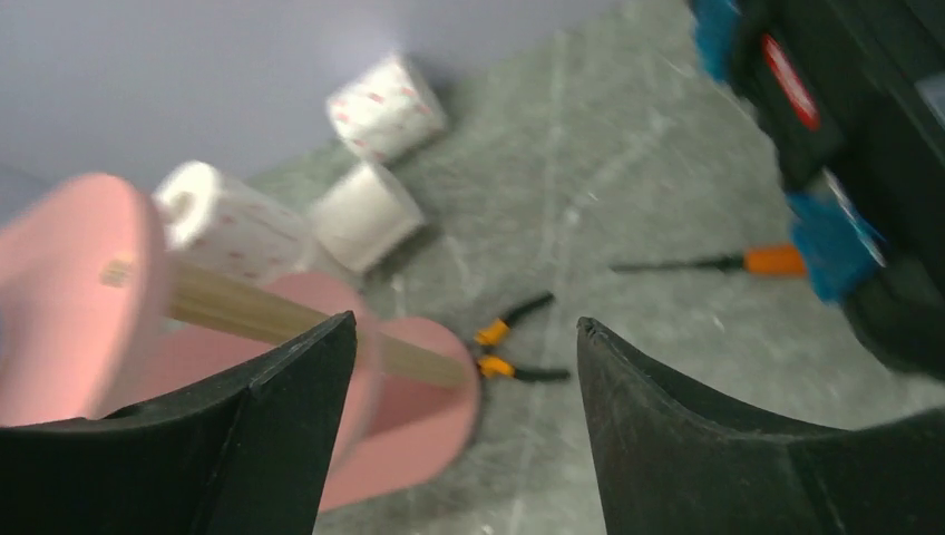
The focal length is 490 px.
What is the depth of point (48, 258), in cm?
25.7
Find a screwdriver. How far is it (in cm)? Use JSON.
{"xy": [776, 261], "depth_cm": 42.4}
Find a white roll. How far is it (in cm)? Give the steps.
Location: (385, 112)
Edges: (363, 76), (407, 150)
Apparent size = sqrt((407 - 363)^2 + (150 - 76)^2) = 86 px
True size ≈ 10.5 cm
Distance = focal length * true size / apparent size = 490 * 10.5 / 86 = 59.8 cm
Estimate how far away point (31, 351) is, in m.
0.230
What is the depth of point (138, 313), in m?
0.210
